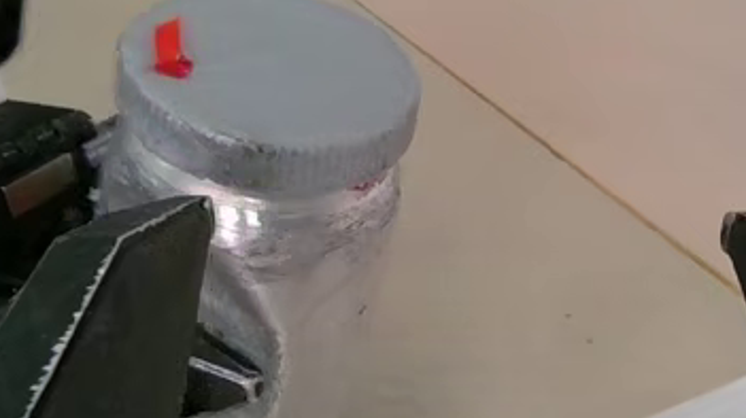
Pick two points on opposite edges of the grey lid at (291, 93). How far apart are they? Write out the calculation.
Actual span ~ 5.7 cm
Endpoints: (119, 81), (418, 102)
Apparent span = sqrt((418 - 119)**2 + (102 - 81)**2) = 300 px
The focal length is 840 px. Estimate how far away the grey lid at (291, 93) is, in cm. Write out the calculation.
Distance = focal length * actual span / apparent span = 840 * 5.7 / 300 = 16.0 cm
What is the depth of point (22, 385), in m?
0.061
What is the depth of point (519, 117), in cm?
53.0
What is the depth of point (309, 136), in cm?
14.3
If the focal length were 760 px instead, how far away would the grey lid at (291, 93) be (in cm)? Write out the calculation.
Distance = focal length * actual span / apparent span = 760 * 5.7 / 300 = 14.4 cm
